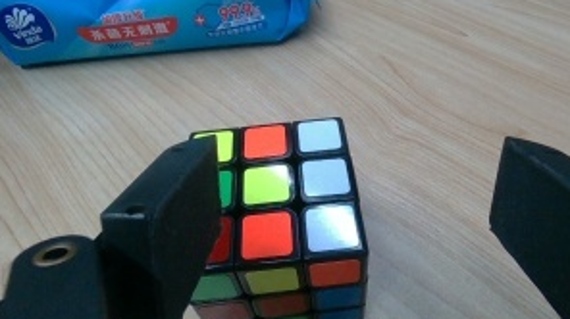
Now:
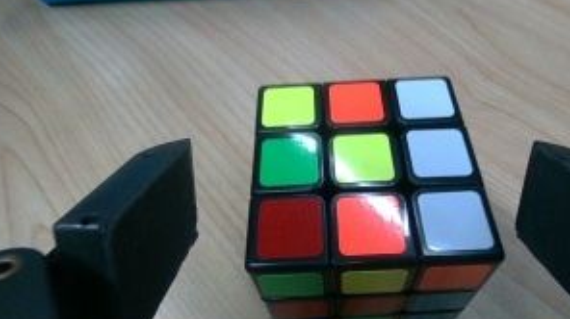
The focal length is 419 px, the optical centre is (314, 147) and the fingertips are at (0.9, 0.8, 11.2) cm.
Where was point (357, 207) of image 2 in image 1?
[259, 222]
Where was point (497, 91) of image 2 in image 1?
[412, 125]
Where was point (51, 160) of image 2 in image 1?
[20, 206]
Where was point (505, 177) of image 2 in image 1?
[413, 197]
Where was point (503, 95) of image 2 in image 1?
[417, 128]
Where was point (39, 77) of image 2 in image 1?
[11, 134]
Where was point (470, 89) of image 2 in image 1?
[389, 125]
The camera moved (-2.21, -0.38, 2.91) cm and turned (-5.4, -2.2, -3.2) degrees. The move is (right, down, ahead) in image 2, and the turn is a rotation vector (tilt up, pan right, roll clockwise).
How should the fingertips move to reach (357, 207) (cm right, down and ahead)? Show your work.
Same point in image 1: (259, 222)
Lens distortion: small
Corrected for the turn = (259, 222) rotated by (5.4, 2.2, 3.2) degrees = (273, 179)
Shift in x = 273 - 357 = -84 px
Pixels from centre = 273 - 314 = -41 px
Depth = (focal length * move right - pixels from centre * move ahead) / shift = (419 * (-2.21) - (-41) * 2.91) / (-84) = (-925.99 - (-119.31)) / (-84) = -806.68 / (-84) = 9.6 cm
Right of the camera = (x - centre x) * depth / focal length = (357 - 314) * 9.6 / 419 = 1.0 cm
Down from the camera = (y - centre y) * depth / focal length = (207 - 147) * 9.6 / 419 = 1.4 cm
From the fingertips = (right, down, depth) - fingertips = (1.0, 1.4, 9.6) - (0.9, 0.8, 11.2) = (0.1, 0.6, -1.6) cm
Between the fingers? yes
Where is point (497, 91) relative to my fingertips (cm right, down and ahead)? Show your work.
Same point in image 1: (412, 125)
Lens distortion: small
Corrected for the turn = (412, 125) rotated by (5.4, 2.2, 3.2) degrees = (432, 91)
Shift in x = 432 - 497 = -65 px
Pixels from centre = 432 - 314 = 118 px
Depth = (focal length * move right - pixels from centre * move ahead) / shift = (419 * (-2.21) - 118 * 2.91) / (-65) = (-925.99 - 343.38) / (-65) = -1269.37 / (-65) = 19.5 cm
Right of the camera = (x - centre x) * depth / focal length = (497 - 314) * 19.5 / 419 = 8.5 cm
Down from the camera = (y - centre y) * depth / focal length = (91 - 147) * 19.5 / 419 = -2.6 cm
From the fingertips = (right, down, depth) - fingertips = (8.5, -2.6, 19.5) - (0.9, 0.8, 11.2) = (7.6, -3.4, 8.3) cm
Between the fingers? no
